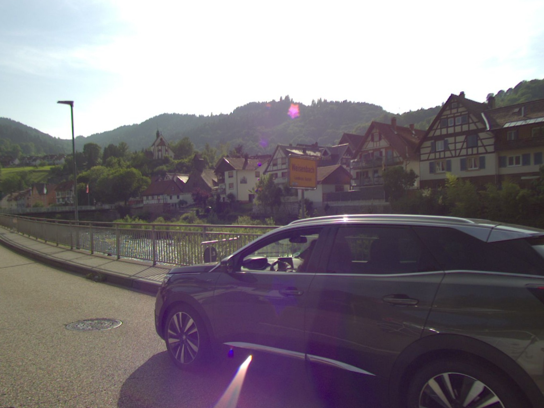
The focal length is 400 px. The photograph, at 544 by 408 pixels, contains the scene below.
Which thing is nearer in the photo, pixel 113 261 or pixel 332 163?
pixel 113 261

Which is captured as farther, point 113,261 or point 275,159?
point 275,159

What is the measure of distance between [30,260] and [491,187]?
38.4 m

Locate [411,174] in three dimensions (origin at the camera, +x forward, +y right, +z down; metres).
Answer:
(51.50, 17.29, -3.61)

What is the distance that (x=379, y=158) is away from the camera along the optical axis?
61.8m

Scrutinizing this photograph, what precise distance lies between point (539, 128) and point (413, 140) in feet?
74.0

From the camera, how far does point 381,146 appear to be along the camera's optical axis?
61.5m

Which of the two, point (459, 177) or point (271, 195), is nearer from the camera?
point (459, 177)

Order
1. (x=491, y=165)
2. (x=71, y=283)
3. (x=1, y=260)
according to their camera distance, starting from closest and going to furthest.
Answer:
(x=71, y=283) → (x=1, y=260) → (x=491, y=165)

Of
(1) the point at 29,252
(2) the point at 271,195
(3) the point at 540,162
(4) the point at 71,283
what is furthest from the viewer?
(2) the point at 271,195

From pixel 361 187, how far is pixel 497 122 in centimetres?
1982

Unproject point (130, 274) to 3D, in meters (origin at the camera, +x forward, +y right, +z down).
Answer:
(10.73, -3.85, 1.87)

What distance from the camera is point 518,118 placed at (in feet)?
150

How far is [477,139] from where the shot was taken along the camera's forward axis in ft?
158

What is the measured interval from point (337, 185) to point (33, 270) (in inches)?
2210

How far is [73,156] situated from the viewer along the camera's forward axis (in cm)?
1727

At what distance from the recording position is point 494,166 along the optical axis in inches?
1841

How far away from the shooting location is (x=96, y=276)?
1090cm

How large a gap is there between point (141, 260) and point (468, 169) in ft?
151

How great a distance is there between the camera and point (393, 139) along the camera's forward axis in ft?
203

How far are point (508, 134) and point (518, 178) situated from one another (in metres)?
4.93

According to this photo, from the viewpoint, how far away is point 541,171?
125 feet

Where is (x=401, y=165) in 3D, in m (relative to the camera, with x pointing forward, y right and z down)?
(59.12, 18.50, -5.37)
